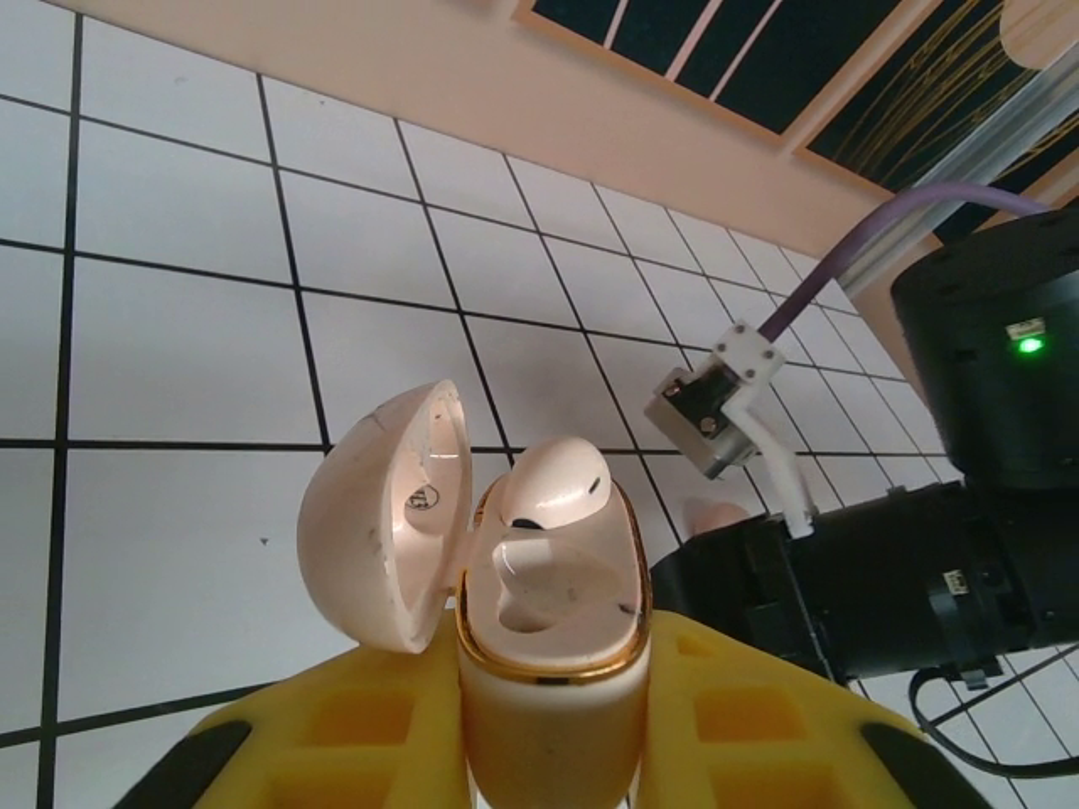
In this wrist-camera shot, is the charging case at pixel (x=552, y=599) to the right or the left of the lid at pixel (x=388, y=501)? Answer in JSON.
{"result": "right"}
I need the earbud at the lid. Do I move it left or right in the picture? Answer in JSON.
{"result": "left"}
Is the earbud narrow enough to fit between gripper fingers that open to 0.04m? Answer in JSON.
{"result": true}
